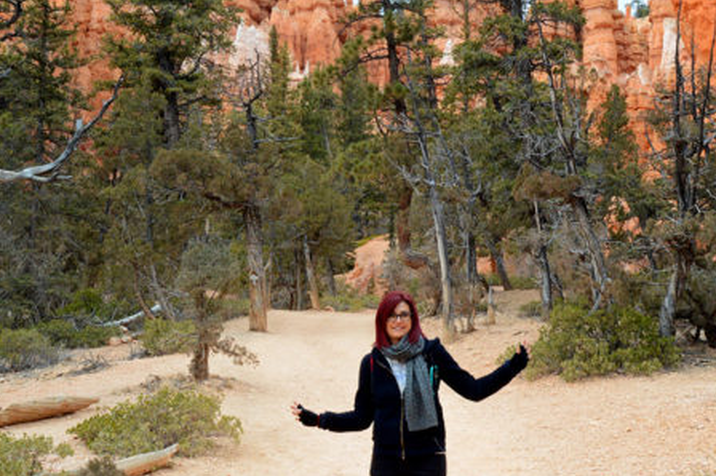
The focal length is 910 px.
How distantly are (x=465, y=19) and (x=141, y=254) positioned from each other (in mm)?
8200

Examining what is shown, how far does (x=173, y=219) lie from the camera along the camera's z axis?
23109 millimetres

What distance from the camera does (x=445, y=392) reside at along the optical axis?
15.1 metres

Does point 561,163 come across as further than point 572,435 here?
Yes

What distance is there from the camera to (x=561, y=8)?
688 inches

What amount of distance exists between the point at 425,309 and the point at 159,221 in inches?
296

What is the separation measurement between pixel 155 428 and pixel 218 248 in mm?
10383

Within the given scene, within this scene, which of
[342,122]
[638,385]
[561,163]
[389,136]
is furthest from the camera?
[342,122]

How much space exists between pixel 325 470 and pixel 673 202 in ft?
29.7

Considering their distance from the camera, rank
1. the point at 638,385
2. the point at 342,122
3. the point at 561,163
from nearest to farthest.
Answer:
the point at 638,385, the point at 561,163, the point at 342,122

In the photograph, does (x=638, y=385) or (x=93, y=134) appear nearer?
(x=638, y=385)

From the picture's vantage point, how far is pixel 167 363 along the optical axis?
16053mm

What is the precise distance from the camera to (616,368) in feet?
43.4

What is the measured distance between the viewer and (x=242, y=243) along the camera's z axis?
23.2 metres

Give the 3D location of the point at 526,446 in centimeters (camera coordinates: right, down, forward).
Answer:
(184, 223, 1017)

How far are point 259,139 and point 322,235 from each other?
5.76m

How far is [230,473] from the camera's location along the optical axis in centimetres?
898

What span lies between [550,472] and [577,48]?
37.2 ft

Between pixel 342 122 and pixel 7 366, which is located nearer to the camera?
pixel 7 366

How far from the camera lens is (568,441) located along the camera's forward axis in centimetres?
1004

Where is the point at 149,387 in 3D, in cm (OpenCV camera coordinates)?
(-281, 198, 1266)

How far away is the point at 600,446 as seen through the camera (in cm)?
950

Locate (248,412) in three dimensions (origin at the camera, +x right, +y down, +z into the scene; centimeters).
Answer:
(-137, 216, 1180)
